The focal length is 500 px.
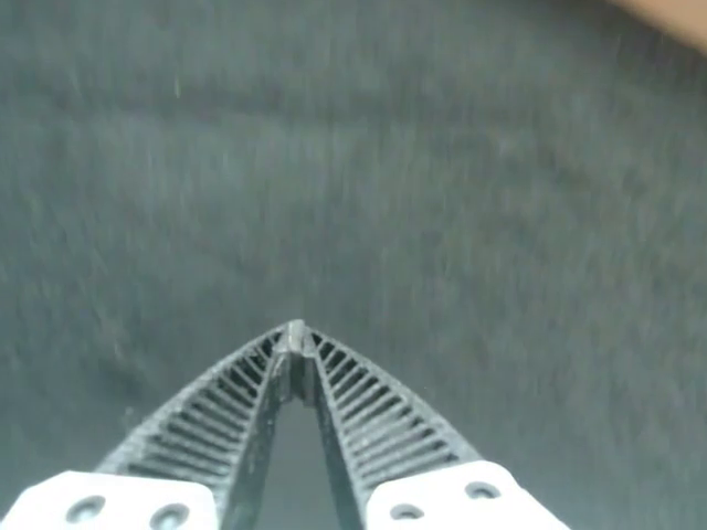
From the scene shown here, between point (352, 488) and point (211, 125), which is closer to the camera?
point (352, 488)

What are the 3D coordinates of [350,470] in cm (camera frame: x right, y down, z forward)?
(0.1, 3.5, 8.2)

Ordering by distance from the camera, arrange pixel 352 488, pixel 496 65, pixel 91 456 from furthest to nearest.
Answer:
1. pixel 496 65
2. pixel 91 456
3. pixel 352 488

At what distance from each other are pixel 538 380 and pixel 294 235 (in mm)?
89

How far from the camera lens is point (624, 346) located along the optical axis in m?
0.160

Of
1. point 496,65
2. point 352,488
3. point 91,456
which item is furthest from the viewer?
point 496,65

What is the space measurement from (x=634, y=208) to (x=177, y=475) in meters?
0.167

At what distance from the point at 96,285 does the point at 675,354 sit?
18.4cm

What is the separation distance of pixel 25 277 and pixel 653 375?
0.652 ft

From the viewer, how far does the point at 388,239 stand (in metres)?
0.166

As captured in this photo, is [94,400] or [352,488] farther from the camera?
[94,400]

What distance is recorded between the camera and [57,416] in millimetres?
145

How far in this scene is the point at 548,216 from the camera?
0.172 metres

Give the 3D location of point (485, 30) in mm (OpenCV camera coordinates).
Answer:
(55, -88, 195)

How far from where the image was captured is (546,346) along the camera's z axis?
6.26 inches

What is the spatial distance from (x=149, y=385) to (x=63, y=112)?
10.1 centimetres

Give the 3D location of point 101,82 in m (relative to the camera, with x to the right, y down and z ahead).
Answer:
(-0.087, -0.063, 0.180)

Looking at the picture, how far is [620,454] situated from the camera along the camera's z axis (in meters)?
0.151

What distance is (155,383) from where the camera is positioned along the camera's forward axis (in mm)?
149

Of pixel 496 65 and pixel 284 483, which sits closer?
pixel 284 483

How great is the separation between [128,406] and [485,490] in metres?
0.110

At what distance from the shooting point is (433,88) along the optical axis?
0.186 m

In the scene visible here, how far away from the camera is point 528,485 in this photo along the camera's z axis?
147 millimetres
